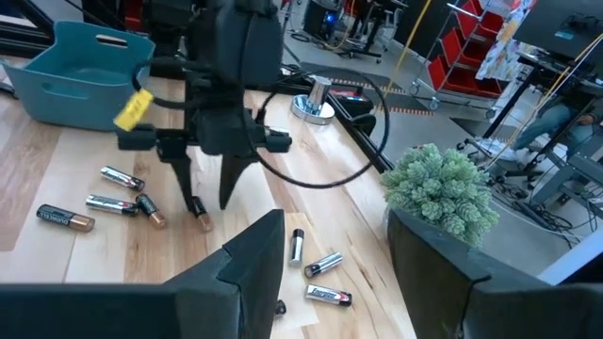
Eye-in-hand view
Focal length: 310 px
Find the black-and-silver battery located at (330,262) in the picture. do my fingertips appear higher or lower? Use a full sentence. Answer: In the picture, the fingertips appear higher than the black-and-silver battery located at (330,262).
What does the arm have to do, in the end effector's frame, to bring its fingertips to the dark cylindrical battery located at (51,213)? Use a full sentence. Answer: You'd move 10.2 inches to the left, 3.4 inches down and 6.4 inches forward.
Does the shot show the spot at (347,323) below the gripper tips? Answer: Yes.
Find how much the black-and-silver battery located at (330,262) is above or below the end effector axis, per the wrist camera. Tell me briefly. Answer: 6.6 inches down.
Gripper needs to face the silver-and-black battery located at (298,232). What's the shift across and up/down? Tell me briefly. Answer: 0.8 inches to the left and 5.7 inches down, roughly.
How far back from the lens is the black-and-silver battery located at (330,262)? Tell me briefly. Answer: Estimated at 13.9 inches.
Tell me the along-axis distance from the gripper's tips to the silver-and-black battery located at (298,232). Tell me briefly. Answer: Approximately 9.0 inches.
